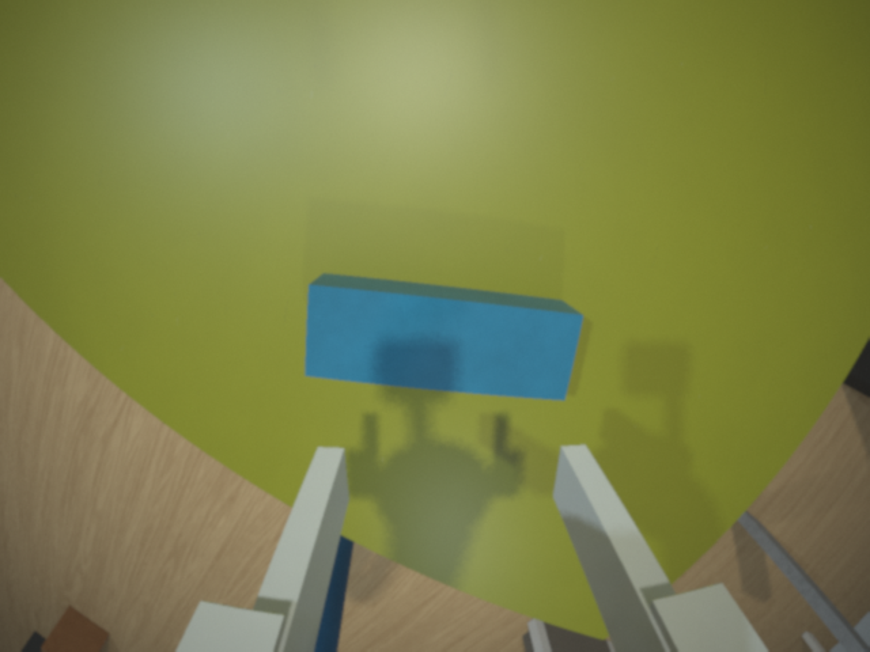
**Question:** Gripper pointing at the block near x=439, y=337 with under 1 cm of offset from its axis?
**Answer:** No.

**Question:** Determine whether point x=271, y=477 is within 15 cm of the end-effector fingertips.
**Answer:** No.

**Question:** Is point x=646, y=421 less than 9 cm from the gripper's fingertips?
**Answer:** No.

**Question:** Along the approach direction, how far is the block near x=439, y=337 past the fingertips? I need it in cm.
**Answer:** 10.0 cm.

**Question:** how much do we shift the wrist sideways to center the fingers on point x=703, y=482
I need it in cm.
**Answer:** Right 23.5 cm.

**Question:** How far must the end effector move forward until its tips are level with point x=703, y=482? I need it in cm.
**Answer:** 14.6 cm.

